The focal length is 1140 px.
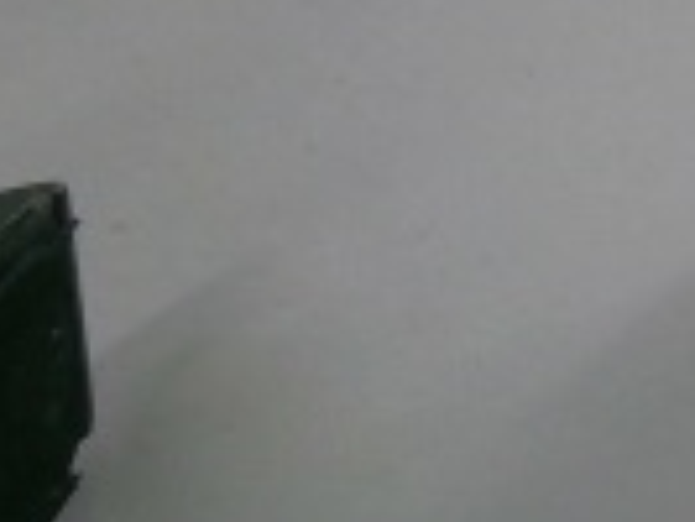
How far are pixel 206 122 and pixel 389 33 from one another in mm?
23

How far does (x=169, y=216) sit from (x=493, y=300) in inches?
1.41

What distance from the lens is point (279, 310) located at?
12.0cm

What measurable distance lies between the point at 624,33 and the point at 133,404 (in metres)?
0.069

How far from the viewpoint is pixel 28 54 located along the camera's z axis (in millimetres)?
133

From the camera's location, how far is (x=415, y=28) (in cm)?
13.1

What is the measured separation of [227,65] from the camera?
131mm

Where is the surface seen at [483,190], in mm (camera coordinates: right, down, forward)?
(15, -8, 124)

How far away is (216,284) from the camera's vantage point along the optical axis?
12.2cm

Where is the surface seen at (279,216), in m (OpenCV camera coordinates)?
(-0.007, -0.005, 0.124)

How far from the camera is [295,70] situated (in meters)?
0.130

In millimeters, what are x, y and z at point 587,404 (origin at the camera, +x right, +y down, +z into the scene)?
(25, 14, 115)

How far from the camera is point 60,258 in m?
0.088

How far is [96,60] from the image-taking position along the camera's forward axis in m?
0.132

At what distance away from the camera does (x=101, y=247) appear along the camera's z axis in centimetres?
12.4

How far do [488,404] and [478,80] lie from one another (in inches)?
1.47
